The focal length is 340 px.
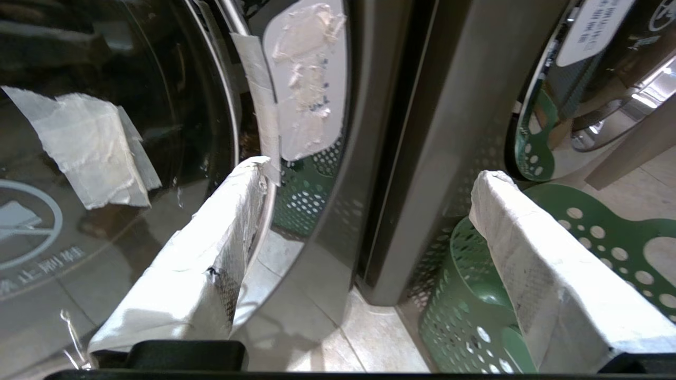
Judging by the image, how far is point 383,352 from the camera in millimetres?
628

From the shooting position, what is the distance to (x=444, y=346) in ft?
1.63

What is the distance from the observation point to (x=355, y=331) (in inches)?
25.56

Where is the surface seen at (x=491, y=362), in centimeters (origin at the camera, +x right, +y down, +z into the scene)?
(18.3, 19.2, 39.2)

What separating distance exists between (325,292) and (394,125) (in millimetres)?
256

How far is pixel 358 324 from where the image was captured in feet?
2.15

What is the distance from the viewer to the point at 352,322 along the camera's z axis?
0.66m

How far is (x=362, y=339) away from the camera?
641 millimetres

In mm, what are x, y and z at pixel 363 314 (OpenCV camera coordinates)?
(56, 231, 668)

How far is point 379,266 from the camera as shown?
0.52 m

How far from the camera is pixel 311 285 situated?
42.5cm

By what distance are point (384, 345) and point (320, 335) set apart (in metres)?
0.13

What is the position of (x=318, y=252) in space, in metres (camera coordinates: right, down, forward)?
(-0.018, 0.062, 0.376)

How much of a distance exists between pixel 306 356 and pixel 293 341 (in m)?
0.12

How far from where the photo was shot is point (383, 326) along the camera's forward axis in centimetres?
65.6

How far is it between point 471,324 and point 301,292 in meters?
0.20
